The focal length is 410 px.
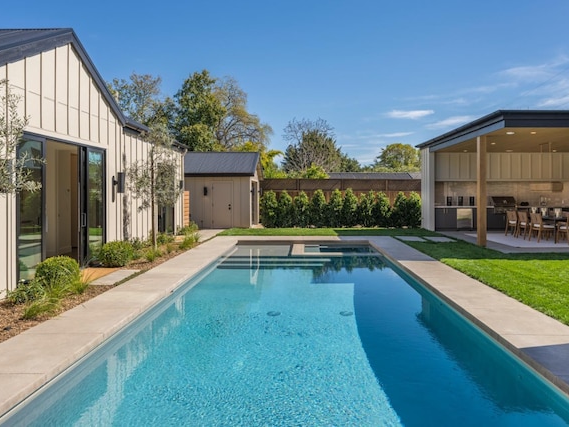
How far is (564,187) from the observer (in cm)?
1625

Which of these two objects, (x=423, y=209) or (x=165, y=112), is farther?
(x=165, y=112)

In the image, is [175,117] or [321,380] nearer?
[321,380]

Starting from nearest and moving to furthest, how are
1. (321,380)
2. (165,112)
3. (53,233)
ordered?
(321,380), (53,233), (165,112)

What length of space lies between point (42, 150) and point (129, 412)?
5.00 meters

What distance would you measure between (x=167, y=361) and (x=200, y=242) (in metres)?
8.70

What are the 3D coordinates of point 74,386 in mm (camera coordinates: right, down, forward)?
(-1844, 1521, 3704)

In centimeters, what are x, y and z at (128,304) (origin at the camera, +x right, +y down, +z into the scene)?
(-213, 124, 573)

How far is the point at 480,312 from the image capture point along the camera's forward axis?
512 centimetres

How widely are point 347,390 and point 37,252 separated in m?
5.56

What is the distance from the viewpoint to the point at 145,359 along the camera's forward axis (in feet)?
14.5

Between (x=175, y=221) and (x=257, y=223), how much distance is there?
18.2ft

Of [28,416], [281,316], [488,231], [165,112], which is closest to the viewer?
[28,416]

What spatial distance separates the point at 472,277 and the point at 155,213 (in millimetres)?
7747

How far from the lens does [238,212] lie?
17.8 meters

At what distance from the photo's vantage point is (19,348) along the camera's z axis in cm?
413

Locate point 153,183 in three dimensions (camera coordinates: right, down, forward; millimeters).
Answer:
(-3457, -793, 11071)

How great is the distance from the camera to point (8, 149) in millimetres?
5040

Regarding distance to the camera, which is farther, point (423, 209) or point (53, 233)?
point (423, 209)

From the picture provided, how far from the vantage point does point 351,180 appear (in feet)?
62.4

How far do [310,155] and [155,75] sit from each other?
568 inches

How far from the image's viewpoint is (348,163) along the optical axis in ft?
150

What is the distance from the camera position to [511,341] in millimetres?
4101
